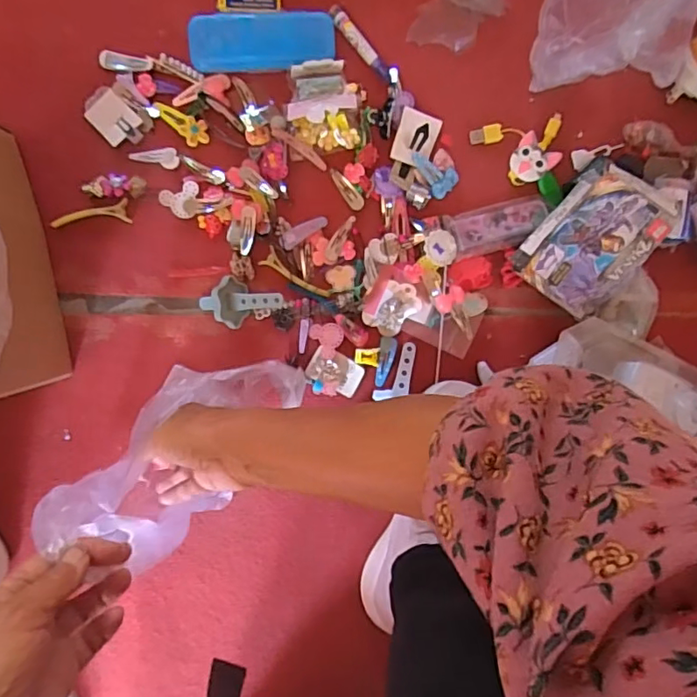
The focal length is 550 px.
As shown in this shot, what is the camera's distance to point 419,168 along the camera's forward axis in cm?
53.1

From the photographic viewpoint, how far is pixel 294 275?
0.532 metres

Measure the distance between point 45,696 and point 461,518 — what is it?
0.231 meters

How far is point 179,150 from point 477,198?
0.959ft

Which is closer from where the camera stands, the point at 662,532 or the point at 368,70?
the point at 662,532

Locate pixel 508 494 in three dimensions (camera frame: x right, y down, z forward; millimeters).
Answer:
(58, 53, 201)

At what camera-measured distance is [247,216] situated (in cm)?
52.4

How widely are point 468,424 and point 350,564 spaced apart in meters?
0.385

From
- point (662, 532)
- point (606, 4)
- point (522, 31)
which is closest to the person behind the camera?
point (662, 532)

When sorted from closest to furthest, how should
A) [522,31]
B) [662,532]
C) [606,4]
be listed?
[662,532] → [606,4] → [522,31]

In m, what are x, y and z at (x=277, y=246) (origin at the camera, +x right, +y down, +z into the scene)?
(-0.069, -0.099, 0.534)

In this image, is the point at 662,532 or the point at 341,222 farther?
the point at 341,222

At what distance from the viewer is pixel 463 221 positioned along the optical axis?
545 millimetres

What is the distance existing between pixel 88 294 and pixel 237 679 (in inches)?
14.57

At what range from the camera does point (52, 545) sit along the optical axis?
31.5 centimetres

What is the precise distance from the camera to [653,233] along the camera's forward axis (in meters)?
0.488

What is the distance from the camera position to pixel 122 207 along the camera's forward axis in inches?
20.52

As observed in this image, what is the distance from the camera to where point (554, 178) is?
1.782 feet

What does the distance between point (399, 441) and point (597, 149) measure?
420 mm

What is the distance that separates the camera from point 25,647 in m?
0.259

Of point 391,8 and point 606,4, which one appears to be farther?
point 391,8

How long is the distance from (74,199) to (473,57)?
0.409 m

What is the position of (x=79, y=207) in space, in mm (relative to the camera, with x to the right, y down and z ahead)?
(-256, -133, 523)
